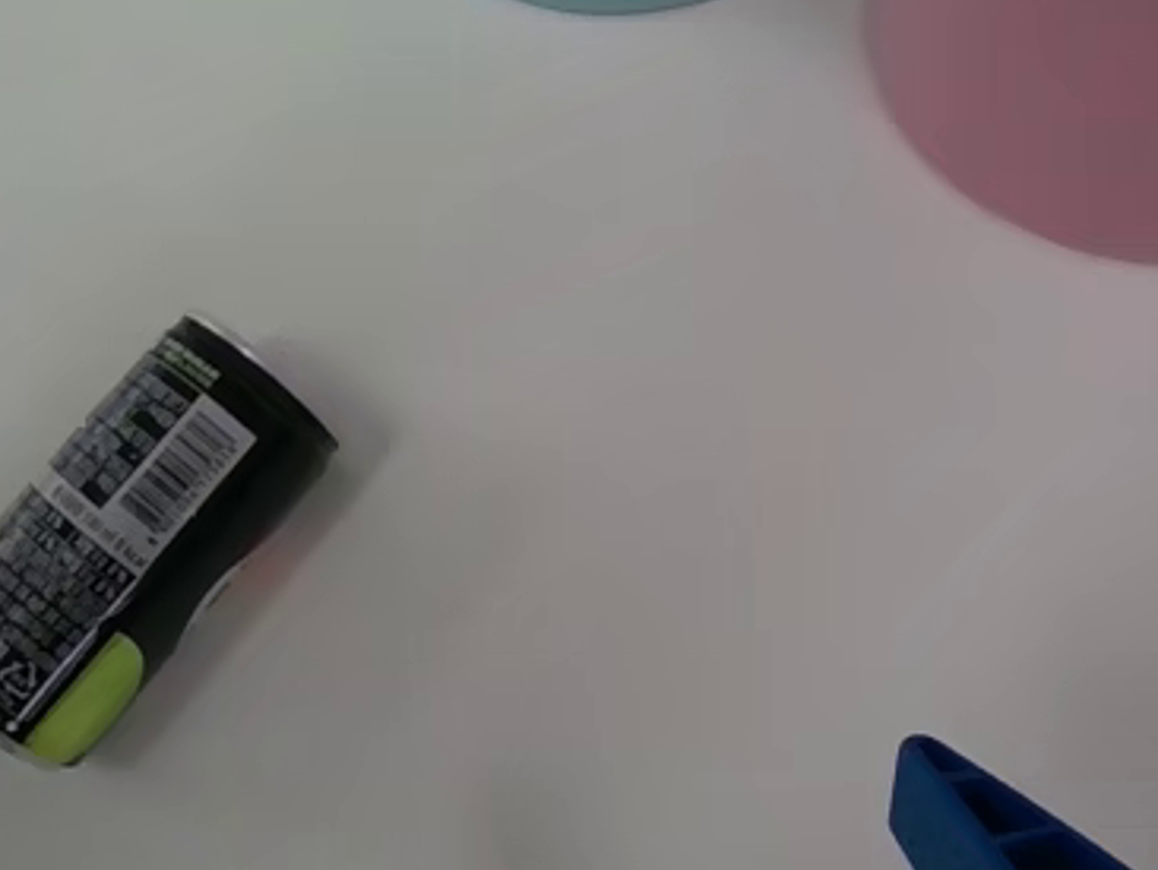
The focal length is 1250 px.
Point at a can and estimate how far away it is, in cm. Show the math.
Location: (124, 539)
Edges: (41, 478), (199, 615)
Span in pixels = sqrt((199 - 41)**2 + (615 - 478)**2) = 209 px
True span ~ 4.9 cm
Depth = focal length * true span / span in pixels = 1250 * 4.9 / 209 = 29.3 cm
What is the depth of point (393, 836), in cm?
29.1
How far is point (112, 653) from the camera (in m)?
0.280
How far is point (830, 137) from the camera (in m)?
0.339
